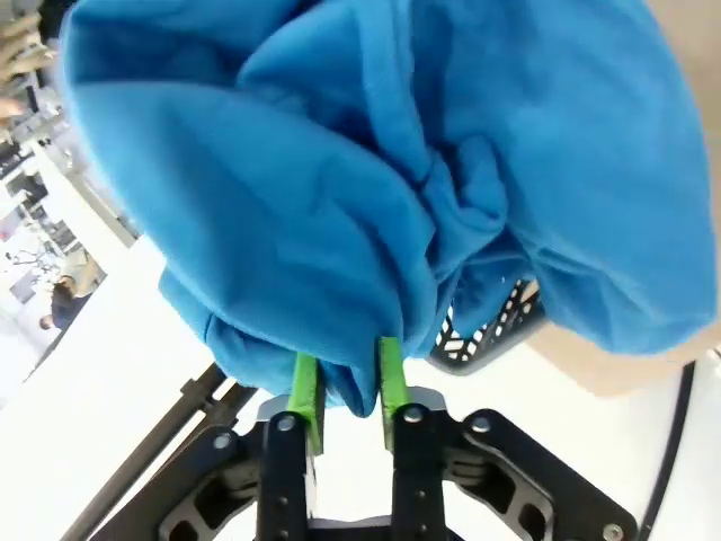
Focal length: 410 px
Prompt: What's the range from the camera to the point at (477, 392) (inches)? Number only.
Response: 25.6

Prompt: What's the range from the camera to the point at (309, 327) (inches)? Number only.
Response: 5.2

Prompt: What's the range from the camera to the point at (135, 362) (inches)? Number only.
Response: 33.7

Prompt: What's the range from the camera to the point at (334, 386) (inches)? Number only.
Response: 5.5

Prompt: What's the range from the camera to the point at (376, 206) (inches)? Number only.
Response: 5.4

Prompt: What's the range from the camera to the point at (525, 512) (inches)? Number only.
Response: 3.4

